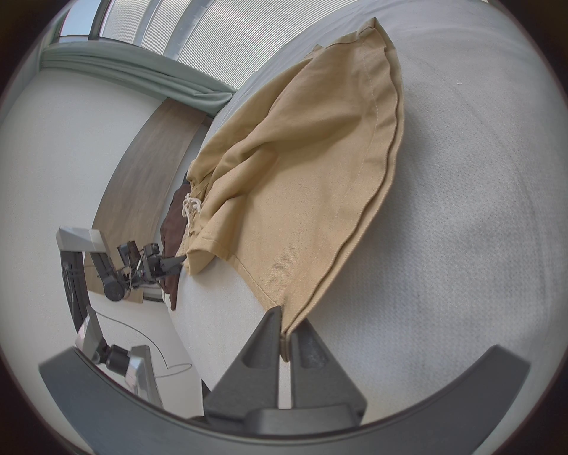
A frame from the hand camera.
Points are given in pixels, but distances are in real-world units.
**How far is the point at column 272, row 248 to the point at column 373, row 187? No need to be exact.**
9 centimeters

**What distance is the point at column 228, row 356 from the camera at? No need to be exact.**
13 centimeters

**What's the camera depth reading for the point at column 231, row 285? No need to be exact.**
17 centimeters

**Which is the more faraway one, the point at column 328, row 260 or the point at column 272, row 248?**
The point at column 272, row 248

